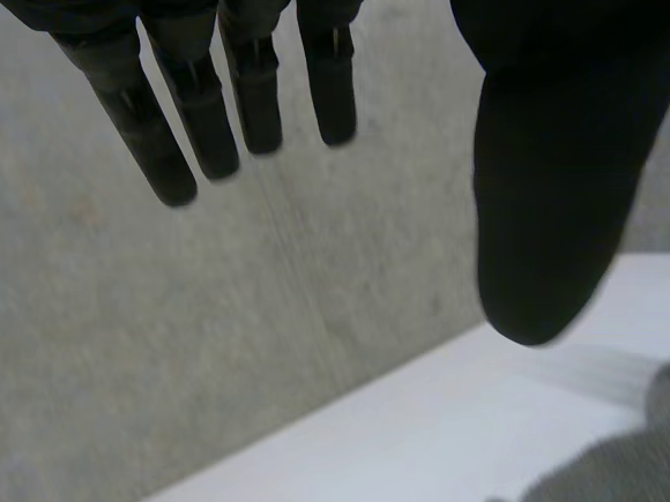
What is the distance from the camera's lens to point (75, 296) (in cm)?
59.5

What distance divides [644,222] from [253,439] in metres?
0.922

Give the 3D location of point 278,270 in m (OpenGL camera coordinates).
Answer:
(-0.086, -0.030, -0.694)

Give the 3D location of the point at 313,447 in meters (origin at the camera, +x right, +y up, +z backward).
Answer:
(-0.030, -0.274, -0.621)

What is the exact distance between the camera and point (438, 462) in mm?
520

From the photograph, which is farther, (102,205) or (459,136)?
(459,136)

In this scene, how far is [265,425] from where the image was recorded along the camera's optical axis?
2.245 feet

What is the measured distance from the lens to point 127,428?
0.616 m

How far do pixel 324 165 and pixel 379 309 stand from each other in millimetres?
253

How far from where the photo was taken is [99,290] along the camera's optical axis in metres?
0.605

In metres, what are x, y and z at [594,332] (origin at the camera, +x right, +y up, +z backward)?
(0.386, -0.122, -0.668)

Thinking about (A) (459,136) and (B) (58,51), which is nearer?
(B) (58,51)

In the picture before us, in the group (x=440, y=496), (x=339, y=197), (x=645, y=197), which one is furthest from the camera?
(x=645, y=197)

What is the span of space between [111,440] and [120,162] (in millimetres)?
381

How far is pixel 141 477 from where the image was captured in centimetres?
62.1

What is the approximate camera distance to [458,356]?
73.5 centimetres

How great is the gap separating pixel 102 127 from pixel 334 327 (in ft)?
1.448

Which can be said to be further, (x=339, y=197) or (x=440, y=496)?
(x=339, y=197)

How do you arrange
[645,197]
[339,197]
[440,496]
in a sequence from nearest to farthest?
1. [440,496]
2. [339,197]
3. [645,197]

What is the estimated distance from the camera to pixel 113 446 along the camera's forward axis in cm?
60.9

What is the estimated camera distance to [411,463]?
534 mm

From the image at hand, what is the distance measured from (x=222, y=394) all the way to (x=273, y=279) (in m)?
0.185

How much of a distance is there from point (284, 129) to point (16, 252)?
1.311ft
